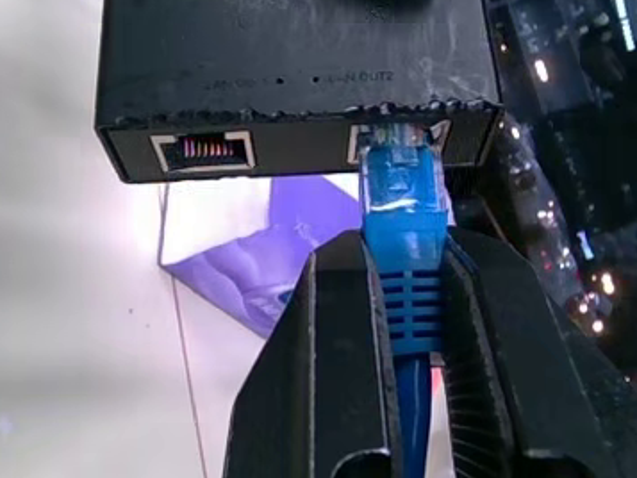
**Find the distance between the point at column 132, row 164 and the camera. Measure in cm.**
approximately 11.4 cm

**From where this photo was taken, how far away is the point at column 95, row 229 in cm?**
approximately 31.4 cm

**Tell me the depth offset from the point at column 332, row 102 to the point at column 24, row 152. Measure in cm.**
approximately 18.1 cm

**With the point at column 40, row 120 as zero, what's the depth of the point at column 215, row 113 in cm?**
approximately -19.8 cm

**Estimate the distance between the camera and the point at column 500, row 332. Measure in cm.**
approximately 7.2 cm

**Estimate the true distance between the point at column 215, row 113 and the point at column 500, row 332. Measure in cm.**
approximately 5.4 cm

